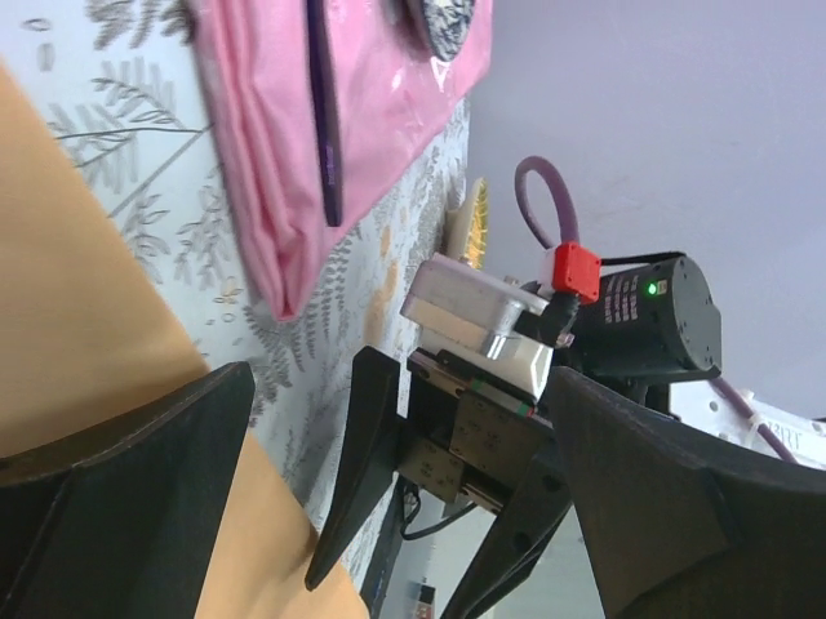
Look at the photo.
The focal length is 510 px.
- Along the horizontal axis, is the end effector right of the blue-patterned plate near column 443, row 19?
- no
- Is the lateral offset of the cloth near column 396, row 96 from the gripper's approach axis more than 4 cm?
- no
